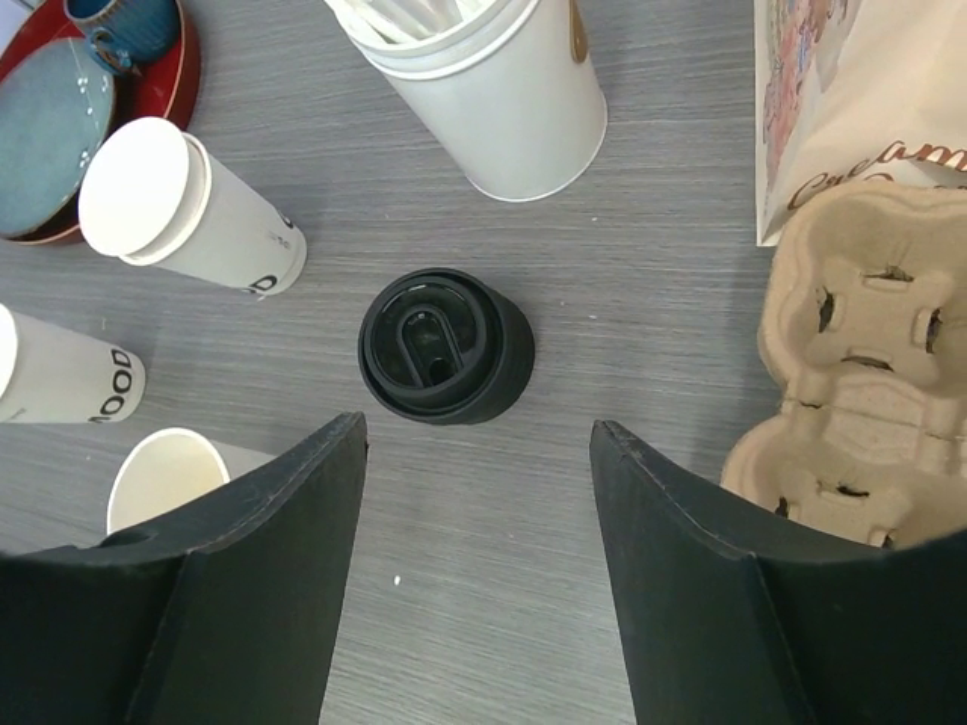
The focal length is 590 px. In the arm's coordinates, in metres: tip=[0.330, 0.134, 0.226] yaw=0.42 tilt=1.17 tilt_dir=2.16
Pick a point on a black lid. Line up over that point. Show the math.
Black lid: pixel (441, 339)
Going straight down, the gripper lands at: (618, 484)
Gap right in the image ≈ -0.080 m
Gap up in the image ≈ 0.076 m
Image right, in the arm's axes = (cos(yaw), sin(yaw)) = (cos(0.42), sin(0.42)) = (0.913, 0.408)
Image up, in the arm's axes = (-sin(yaw), cos(yaw)) = (-0.408, 0.913)
Move = gap right × image right + gap up × image up = -0.080 × (0.913, 0.408) + 0.076 × (-0.408, 0.913) = (-0.104, 0.037) m
Target = tip + move = (0.330, 0.134) + (-0.104, 0.037) = (0.226, 0.171) m
Length of the move = √((-0.104)² + 0.037²) = 0.110 m
Already lined up (within 0.02 m)? 0.110 ≥ 0.02, so no
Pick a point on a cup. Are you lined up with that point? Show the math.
Cup: pixel (159, 204)
Going straight down, the gripper lands at: (618, 484)
Gap right in the image ≈ -0.231 m
Gap up in the image ≈ 0.155 m
Image right, in the arm's axes = (cos(yaw), sin(yaw)) = (cos(0.42), sin(0.42)) = (0.913, 0.408)
Image up, in the arm's axes = (-sin(yaw), cos(yaw)) = (-0.408, 0.913)
Move = gap right × image right + gap up × image up = -0.231 × (0.913, 0.408) + 0.155 × (-0.408, 0.913) = (-0.274, 0.047) m
Target = tip + move = (0.330, 0.134) + (-0.274, 0.047) = (0.056, 0.181) m
Length of the move = √((-0.274)² + 0.047²) = 0.278 m
Lined up (within 0.02 m)? 0.278 ≥ 0.02, so no
